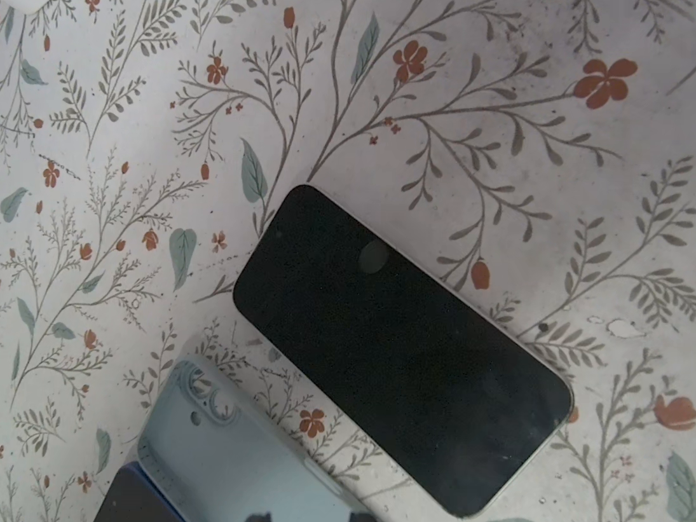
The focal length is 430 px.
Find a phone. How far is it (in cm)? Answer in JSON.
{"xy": [401, 349], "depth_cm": 18.7}
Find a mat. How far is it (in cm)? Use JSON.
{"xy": [660, 180], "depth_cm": 15.4}
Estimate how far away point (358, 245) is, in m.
0.193
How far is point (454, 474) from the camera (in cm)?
18.0
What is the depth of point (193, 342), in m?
0.244
